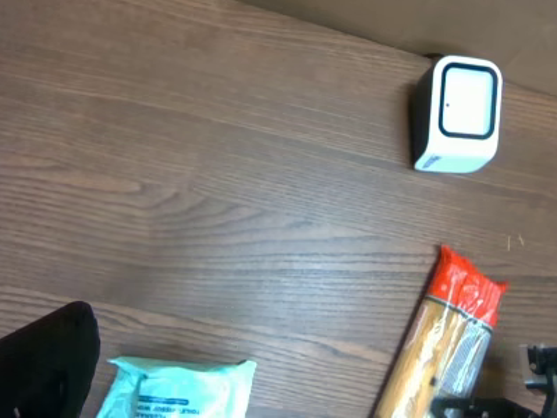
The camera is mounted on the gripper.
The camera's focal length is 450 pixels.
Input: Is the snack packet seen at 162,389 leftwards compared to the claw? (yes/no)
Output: Yes.
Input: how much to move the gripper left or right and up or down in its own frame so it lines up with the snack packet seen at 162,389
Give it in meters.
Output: It's 0.152 meters left and 0.285 meters down in the gripper's frame.
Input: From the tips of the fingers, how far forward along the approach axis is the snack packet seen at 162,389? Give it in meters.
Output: Something like 0.205 meters.
